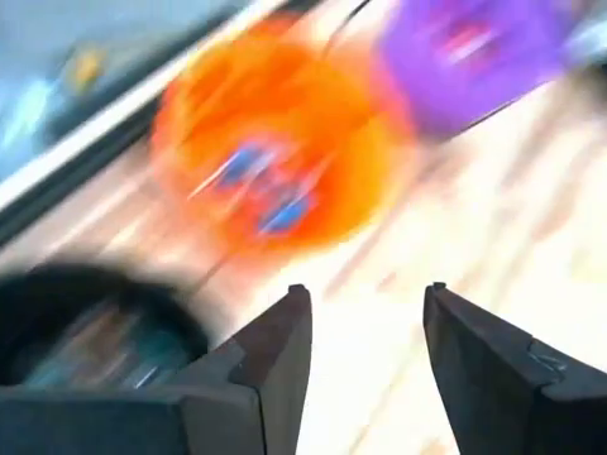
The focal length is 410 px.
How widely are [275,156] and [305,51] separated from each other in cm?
11.4

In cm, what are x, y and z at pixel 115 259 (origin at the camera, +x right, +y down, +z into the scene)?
(-16.5, 2.9, 37.2)

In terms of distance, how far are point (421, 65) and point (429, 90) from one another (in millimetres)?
30

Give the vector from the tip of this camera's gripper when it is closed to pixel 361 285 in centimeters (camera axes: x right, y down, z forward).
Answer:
(4.3, 4.0, 31.7)

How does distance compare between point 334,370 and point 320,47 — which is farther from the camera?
point 334,370

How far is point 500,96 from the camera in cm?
38.5

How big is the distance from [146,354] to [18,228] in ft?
0.490

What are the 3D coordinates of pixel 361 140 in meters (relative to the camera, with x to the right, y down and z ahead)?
(0.052, -0.077, 0.363)

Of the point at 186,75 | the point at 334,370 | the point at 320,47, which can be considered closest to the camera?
the point at 186,75

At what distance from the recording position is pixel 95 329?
0.342 m

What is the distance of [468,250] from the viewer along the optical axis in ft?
1.537

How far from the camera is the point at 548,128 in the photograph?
1.799 feet

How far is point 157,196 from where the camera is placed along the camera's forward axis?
0.394 m

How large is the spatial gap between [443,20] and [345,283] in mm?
343

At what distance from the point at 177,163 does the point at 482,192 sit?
372 mm

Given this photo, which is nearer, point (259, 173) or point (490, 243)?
point (259, 173)

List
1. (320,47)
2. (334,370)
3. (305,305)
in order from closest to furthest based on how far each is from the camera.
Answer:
(305,305) → (320,47) → (334,370)

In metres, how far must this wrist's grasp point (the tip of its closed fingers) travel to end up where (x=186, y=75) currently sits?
0.240

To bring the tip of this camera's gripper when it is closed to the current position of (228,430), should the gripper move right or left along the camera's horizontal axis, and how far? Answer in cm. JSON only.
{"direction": "left", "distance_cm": 2.6}

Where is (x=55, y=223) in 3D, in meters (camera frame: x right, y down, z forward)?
(-0.213, -0.004, 0.366)

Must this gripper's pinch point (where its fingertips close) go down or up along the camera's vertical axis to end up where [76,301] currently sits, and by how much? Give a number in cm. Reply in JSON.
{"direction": "down", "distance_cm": 3.6}

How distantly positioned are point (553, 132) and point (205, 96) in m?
0.479

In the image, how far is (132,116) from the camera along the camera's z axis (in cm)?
39.6

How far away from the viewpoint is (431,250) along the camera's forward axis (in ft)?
1.496

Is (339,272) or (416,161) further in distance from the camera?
(416,161)

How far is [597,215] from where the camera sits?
535 mm

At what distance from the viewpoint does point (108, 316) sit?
0.347m
